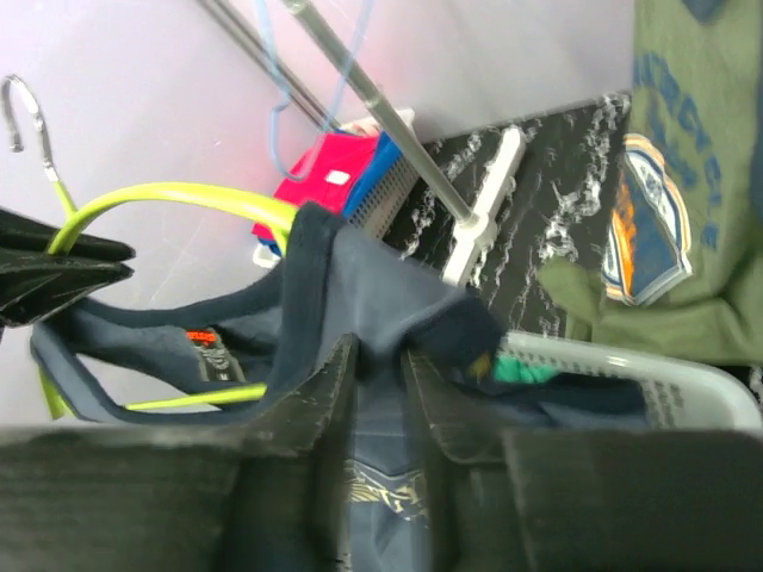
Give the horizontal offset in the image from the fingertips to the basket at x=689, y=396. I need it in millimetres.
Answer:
right by 209
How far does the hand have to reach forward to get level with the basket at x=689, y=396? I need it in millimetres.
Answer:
66
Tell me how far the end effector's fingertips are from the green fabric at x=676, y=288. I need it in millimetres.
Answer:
303
